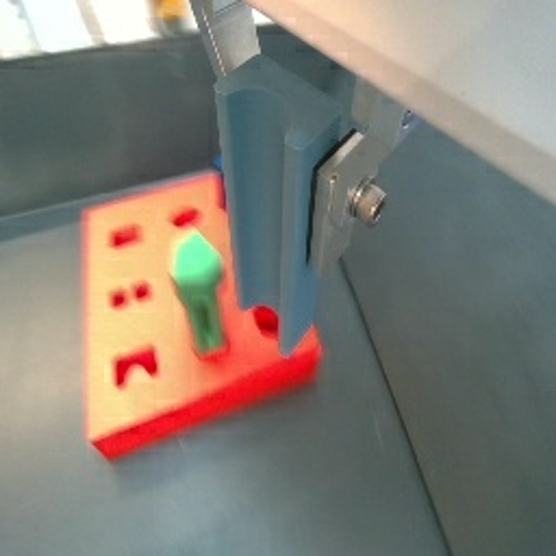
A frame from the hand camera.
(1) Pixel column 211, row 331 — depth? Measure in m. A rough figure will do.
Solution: About 0.33 metres.
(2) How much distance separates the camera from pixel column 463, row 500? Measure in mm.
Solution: The depth is 306 millimetres.
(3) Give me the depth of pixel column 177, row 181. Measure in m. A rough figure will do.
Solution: It's 0.53 metres away.
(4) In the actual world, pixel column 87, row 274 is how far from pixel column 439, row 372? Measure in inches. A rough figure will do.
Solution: Just about 15 inches.
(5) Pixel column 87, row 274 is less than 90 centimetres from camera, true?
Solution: yep
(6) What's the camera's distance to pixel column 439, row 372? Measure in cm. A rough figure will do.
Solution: It's roughly 34 centimetres from the lens.
